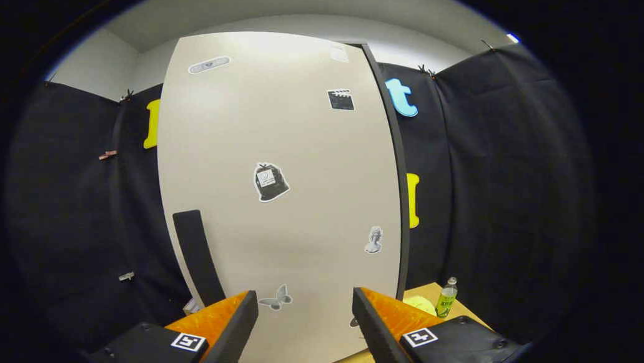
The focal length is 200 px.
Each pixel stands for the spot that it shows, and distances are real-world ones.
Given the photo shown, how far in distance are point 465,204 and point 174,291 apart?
4.906 ft

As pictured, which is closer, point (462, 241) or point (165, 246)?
point (165, 246)

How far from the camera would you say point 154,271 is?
0.567 meters

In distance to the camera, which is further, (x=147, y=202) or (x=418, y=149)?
(x=418, y=149)

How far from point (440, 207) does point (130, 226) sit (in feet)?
4.920

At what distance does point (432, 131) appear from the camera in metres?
0.942

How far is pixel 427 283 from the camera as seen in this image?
0.964 metres

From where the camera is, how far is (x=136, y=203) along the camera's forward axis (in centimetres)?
59.0

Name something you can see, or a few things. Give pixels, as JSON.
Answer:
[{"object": "door", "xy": [280, 209]}]

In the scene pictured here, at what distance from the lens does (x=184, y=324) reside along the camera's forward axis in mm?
65

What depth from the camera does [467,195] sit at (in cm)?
87.7

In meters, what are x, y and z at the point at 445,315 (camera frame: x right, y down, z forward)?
(0.453, 0.506, 0.464)

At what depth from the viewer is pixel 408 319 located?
8.0cm

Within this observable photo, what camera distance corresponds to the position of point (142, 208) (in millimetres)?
597

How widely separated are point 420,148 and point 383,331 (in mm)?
1010

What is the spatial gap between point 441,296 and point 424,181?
0.623 meters

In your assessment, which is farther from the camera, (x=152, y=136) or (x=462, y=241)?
(x=462, y=241)

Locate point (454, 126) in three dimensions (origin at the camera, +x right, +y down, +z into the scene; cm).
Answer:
(72.1, -36.4, 91.1)
